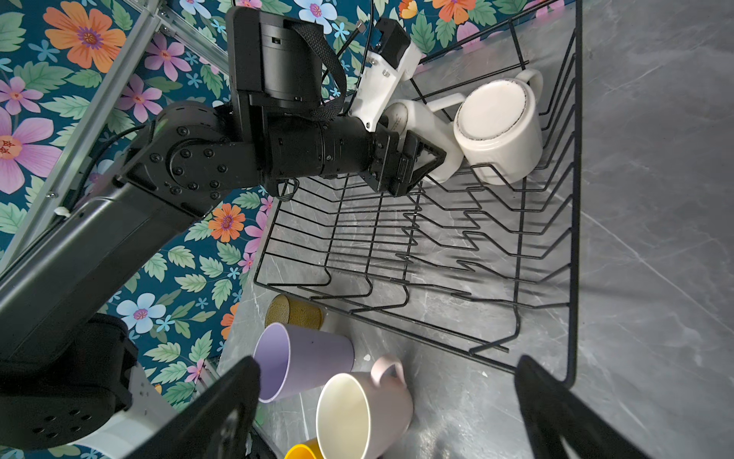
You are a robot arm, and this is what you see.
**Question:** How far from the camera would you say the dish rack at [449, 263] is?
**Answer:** Approximately 360 mm.

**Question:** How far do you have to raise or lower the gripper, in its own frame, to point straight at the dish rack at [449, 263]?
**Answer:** Down 119 mm.

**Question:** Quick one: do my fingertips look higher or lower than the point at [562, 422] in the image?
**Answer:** Higher.

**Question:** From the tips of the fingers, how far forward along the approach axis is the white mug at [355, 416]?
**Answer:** Approximately 125 mm.

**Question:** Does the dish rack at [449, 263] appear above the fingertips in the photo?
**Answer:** Yes.

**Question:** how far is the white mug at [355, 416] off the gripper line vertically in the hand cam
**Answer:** Down 259 mm.

